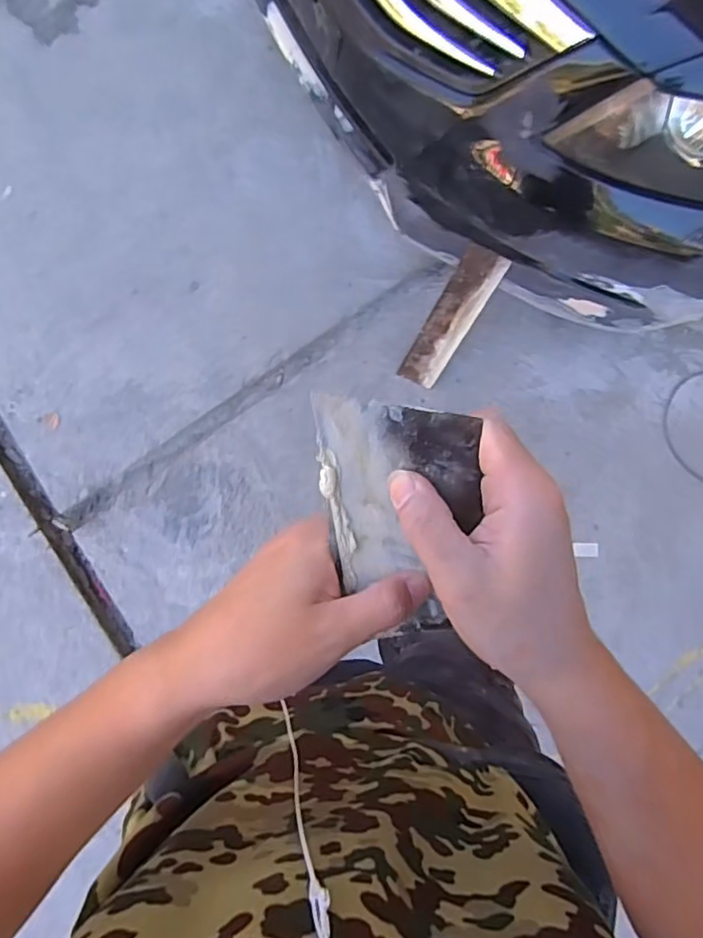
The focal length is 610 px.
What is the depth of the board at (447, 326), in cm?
129.1
